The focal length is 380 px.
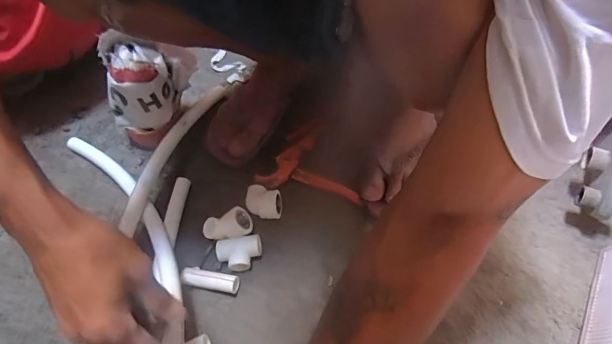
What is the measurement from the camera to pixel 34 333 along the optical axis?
18.31 inches

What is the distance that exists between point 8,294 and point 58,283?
1.139ft

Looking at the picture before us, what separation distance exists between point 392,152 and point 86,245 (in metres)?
0.394

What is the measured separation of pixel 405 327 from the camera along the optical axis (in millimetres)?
248

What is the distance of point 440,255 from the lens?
241 mm

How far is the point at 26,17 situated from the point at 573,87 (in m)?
0.649

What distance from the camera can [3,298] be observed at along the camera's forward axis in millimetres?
493

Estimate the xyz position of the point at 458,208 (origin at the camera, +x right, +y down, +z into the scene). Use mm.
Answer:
(93, 22, 229)

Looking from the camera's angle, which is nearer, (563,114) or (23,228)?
(563,114)

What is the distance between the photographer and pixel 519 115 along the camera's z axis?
178mm

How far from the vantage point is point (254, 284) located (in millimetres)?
475

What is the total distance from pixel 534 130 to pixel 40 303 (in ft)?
1.906

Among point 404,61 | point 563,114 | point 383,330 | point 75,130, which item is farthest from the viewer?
point 75,130

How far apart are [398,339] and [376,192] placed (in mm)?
280

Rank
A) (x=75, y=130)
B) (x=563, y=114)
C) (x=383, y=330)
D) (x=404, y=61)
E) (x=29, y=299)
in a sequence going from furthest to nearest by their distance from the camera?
(x=75, y=130), (x=29, y=299), (x=383, y=330), (x=404, y=61), (x=563, y=114)

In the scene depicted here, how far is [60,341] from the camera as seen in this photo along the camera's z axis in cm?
45.7

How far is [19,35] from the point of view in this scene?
52.7cm

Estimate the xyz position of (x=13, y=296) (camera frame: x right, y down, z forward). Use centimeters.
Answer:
(-38.4, 16.3, 49.5)

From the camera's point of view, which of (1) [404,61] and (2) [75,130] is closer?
(1) [404,61]

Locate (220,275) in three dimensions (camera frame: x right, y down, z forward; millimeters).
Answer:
(-105, 128, 463)

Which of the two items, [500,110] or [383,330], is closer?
[500,110]

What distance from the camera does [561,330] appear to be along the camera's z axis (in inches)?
17.08
